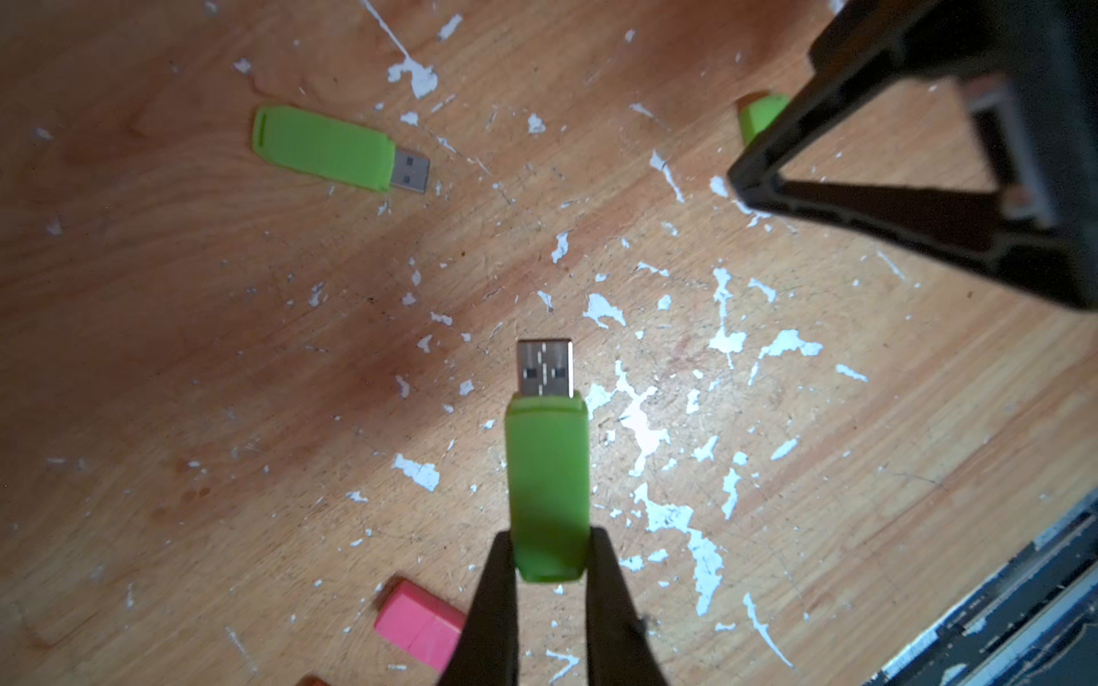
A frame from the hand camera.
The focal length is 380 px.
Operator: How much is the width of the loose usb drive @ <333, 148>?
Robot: 0.7 inches.
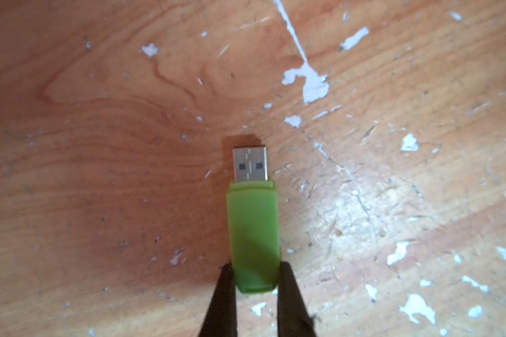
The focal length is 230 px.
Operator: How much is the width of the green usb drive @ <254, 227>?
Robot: 0.7 inches.
